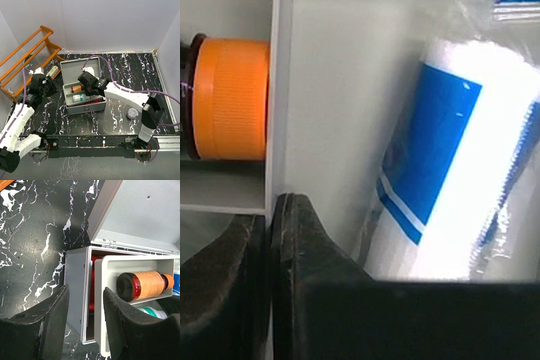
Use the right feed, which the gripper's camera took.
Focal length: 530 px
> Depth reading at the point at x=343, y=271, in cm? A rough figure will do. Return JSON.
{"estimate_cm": 9}
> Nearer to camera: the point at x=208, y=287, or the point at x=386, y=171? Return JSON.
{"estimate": "point at x=208, y=287"}
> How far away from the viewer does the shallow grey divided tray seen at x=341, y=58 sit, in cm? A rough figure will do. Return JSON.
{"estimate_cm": 14}
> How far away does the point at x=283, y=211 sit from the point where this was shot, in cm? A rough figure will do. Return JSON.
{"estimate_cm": 12}
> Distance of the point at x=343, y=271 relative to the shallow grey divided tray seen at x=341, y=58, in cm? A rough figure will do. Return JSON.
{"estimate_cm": 7}
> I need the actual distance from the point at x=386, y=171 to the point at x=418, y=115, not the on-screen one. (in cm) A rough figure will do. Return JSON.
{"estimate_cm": 2}
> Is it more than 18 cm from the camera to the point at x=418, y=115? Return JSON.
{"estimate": false}
